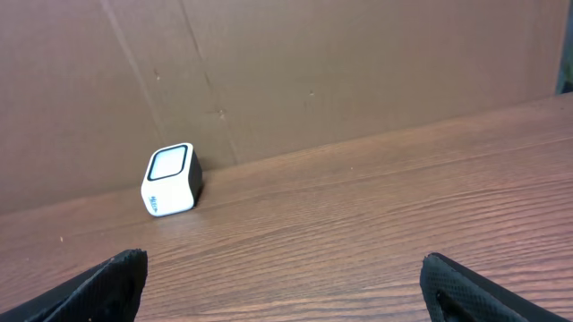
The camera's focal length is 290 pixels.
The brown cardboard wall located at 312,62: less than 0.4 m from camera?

No

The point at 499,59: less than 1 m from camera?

Yes

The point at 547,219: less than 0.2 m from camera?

No

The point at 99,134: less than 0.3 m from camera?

No

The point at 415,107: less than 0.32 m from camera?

No

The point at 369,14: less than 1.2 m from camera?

Yes

